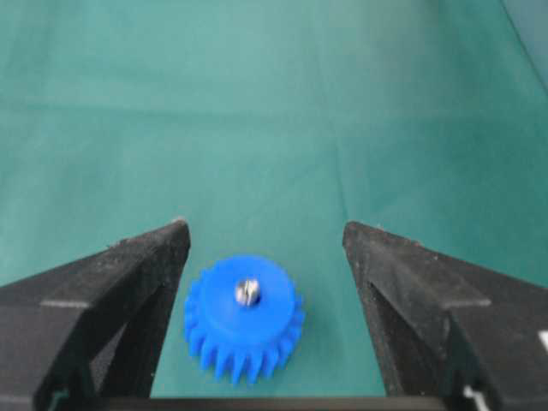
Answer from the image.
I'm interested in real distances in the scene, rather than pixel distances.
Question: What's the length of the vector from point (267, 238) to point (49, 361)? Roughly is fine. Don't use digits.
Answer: Twenty-nine centimetres

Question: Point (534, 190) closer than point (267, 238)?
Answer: No

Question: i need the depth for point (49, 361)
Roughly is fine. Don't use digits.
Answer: Eight centimetres

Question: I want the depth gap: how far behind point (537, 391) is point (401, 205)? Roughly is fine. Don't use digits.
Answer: Thirty-two centimetres

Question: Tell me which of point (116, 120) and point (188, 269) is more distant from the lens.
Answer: Point (116, 120)

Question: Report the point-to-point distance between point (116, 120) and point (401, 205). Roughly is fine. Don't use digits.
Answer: Twenty-one centimetres

